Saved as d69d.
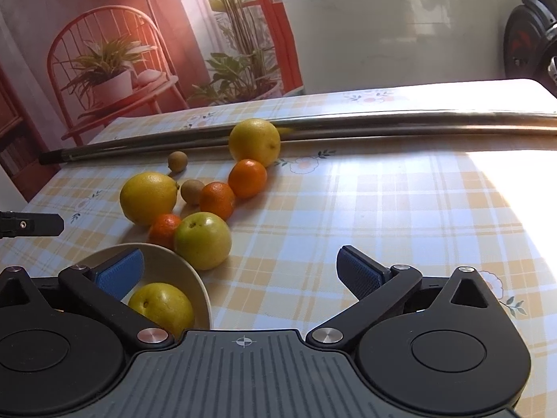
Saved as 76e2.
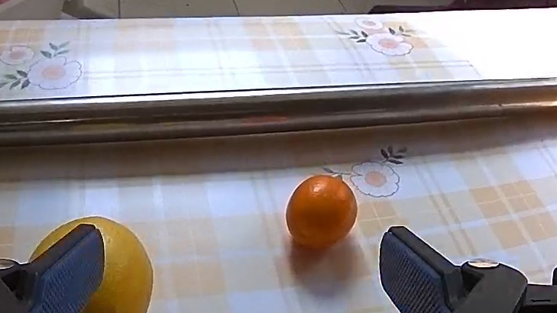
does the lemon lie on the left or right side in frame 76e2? Left.
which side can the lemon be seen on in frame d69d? Left.
